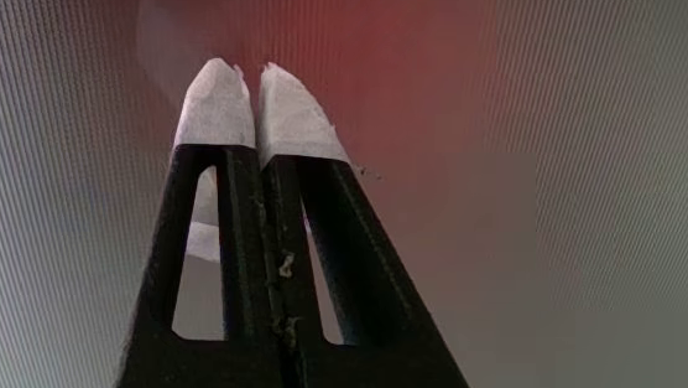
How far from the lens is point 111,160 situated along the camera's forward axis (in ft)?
1.130

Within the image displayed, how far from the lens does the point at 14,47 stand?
30.2 cm

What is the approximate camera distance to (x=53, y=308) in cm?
40.0

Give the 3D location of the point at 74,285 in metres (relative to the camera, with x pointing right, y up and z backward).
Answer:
(-0.136, -0.047, -0.392)

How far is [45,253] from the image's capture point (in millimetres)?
378

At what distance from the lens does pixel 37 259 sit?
379 mm

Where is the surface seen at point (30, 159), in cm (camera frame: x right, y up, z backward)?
(-14.0, 1.5, -34.0)

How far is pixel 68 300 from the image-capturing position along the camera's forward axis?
1.306ft

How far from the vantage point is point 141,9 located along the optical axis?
29.3 centimetres

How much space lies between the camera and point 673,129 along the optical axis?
35.0 cm

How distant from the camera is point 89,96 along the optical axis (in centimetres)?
32.1

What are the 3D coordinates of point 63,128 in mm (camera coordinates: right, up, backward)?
(-121, 28, -331)
